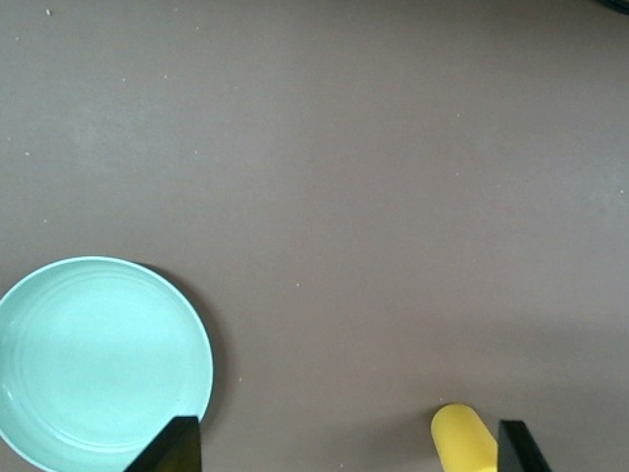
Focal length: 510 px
Question for the scene: gripper goes 5.5 inches ahead in its facing direction — is the round mint-green plate near (96,351) still beyond it?
[A] No [B] Yes
[B]
On which side, left or right, of the fingers is the round mint-green plate near (96,351)?
[A] right [B] left
[B]
